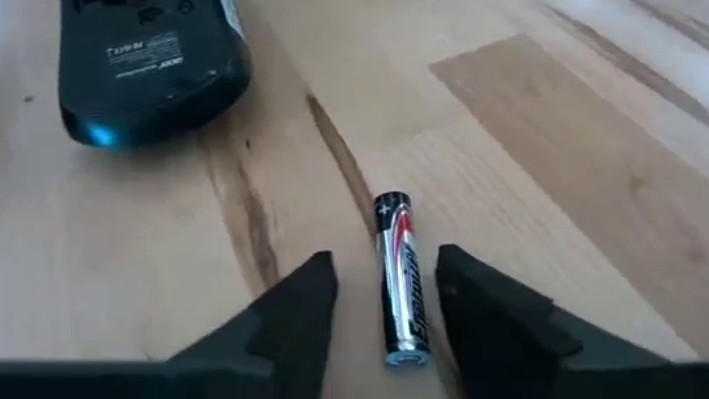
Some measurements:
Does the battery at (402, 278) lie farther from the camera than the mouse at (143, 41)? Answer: No
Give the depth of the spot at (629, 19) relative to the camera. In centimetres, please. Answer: 15.2 cm
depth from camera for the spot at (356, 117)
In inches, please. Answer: 5.4 in
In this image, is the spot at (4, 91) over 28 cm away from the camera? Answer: No
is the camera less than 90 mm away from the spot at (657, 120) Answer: No
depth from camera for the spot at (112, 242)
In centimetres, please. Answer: 11.8 cm
